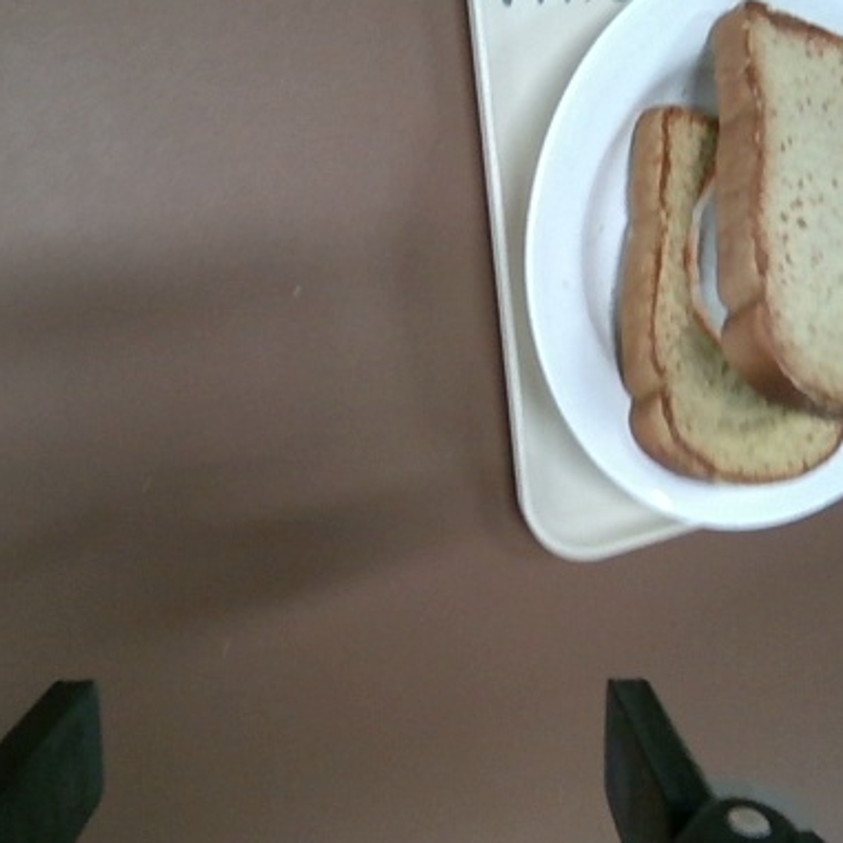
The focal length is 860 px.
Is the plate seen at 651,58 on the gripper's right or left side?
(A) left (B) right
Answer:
B
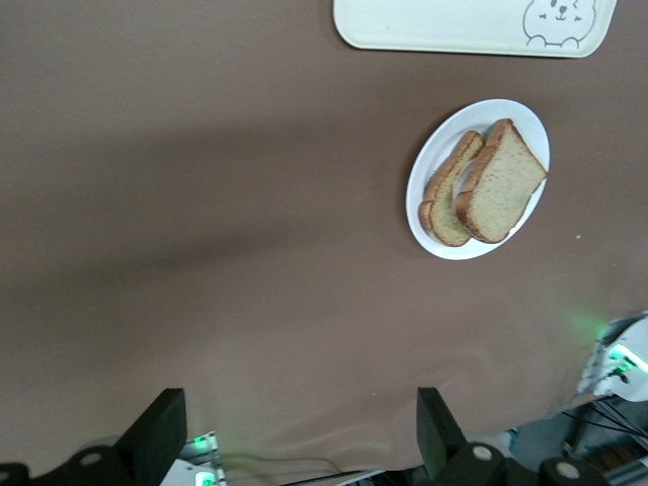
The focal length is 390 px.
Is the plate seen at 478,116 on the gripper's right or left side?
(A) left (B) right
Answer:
B
